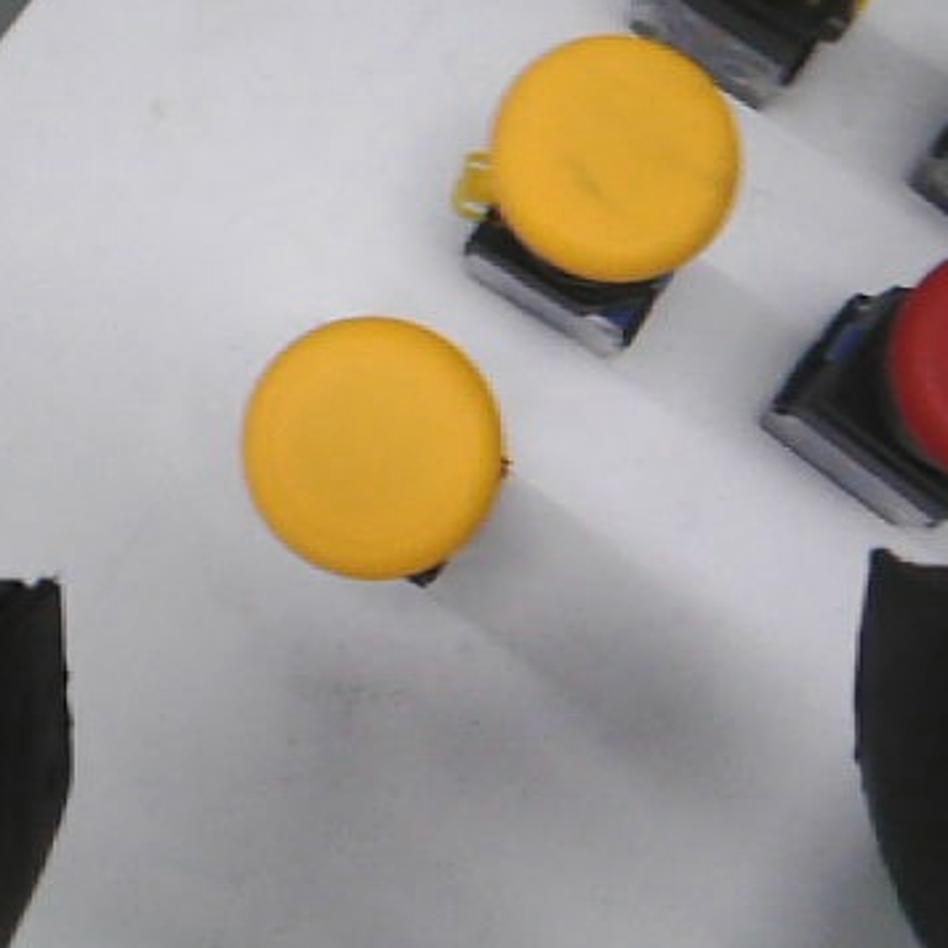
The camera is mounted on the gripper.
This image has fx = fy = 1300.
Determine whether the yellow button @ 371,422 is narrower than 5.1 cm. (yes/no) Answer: yes
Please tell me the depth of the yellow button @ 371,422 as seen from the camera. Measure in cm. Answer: 18.7 cm
